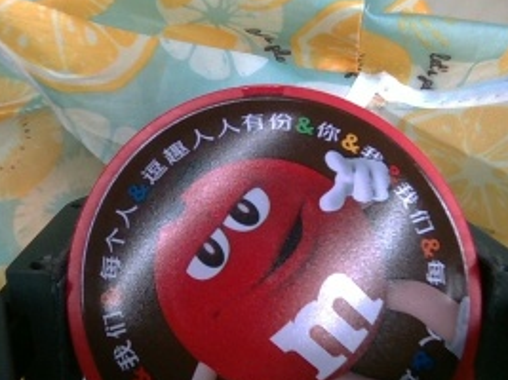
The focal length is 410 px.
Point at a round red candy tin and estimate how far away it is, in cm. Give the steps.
Location: (274, 303)
Edge pixels: (71, 253), (474, 253)
Size in pixels = 474 − 71 = 403 px
Actual size ≈ 6.8 cm
Distance = focal length × actual size / size in pixels = 410 × 6.8 / 403 = 6.9 cm
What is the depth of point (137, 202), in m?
0.071
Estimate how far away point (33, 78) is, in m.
0.093
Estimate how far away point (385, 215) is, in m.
0.069
